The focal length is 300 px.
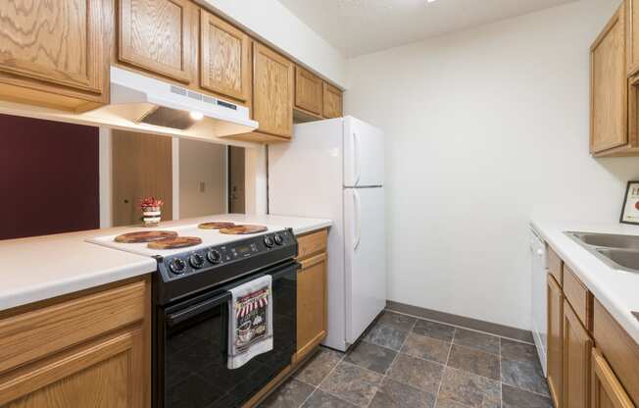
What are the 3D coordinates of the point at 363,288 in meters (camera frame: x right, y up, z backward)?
(0.31, -0.61, -2.16)

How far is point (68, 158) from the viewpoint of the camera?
2174 millimetres

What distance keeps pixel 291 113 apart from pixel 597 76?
1.93 m

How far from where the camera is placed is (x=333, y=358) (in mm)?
1969

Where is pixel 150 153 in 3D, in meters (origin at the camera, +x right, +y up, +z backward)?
(-1.21, 0.36, -2.15)

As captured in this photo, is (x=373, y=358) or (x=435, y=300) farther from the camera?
(x=435, y=300)

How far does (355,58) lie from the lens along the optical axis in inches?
110

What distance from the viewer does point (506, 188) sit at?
2201 millimetres

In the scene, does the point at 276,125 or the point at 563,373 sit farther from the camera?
the point at 276,125

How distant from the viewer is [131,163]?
2125mm

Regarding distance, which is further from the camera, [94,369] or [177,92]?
[177,92]

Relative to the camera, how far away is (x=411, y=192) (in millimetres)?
2561

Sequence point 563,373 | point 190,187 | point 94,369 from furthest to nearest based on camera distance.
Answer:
point 190,187, point 563,373, point 94,369

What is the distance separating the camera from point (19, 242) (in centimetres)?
127

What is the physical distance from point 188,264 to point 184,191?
1.34 meters

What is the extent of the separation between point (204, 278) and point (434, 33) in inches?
95.5

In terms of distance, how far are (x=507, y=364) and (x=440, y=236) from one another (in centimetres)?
95

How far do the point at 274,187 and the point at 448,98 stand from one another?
1546mm

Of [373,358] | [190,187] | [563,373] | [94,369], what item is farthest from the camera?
[190,187]

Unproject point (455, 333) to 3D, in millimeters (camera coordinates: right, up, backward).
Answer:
(1039, -994, -2295)

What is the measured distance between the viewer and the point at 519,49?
2127mm

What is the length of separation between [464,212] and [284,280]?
1.58 metres

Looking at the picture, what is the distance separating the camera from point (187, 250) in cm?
113
